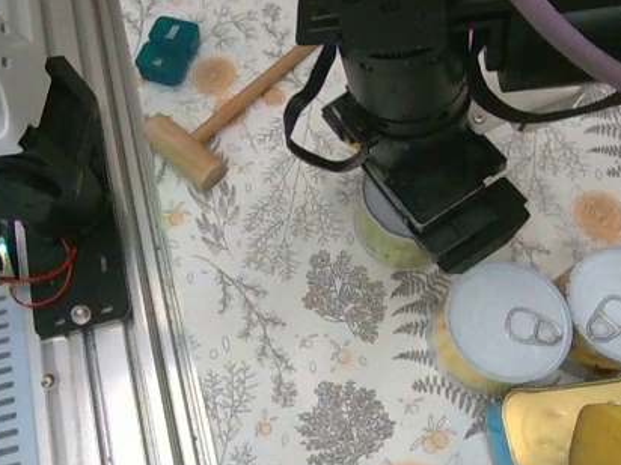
As viewed by the camera, the wooden mallet located at (217, 124) sits, relative to the gripper fingers, on the left.
On the horizontal axis of the image, the teal block located at (166, 56) is positioned relative to the gripper on the left.
